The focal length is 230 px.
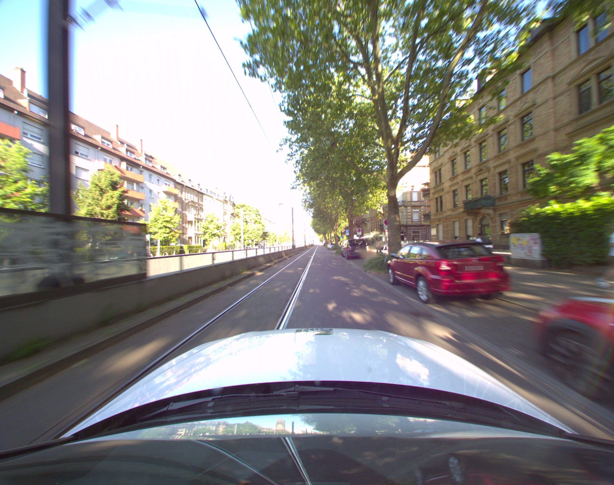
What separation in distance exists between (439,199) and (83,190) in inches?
1837

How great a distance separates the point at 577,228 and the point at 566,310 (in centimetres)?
924

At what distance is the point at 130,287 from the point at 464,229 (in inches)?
1132

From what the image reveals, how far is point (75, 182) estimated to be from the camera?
11.7 feet

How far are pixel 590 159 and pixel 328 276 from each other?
10.2 m

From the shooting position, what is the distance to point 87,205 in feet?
101

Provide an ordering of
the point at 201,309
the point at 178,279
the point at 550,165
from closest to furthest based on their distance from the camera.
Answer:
the point at 201,309
the point at 178,279
the point at 550,165

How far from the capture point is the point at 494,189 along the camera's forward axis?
20.5 meters

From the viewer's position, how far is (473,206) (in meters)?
21.8

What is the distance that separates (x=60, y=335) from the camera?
3266mm

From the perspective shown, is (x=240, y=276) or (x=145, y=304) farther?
(x=240, y=276)

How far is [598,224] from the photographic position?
307 inches

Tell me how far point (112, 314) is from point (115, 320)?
114 mm

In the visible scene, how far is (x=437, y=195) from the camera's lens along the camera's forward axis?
30637 millimetres

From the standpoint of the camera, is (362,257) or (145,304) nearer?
(145,304)

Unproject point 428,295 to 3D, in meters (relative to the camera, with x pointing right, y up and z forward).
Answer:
(2.88, -1.32, 5.62)

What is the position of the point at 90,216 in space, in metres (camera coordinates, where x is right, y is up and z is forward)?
(-24.46, 2.69, 25.41)

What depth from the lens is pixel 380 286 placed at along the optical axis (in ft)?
28.1

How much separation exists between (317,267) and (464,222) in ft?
61.2

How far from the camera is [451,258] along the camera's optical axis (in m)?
5.70

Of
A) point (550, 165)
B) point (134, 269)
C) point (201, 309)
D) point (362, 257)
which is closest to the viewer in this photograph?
point (134, 269)

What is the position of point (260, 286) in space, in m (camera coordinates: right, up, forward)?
(-2.08, -1.84, 9.34)

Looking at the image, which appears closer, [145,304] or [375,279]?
[145,304]
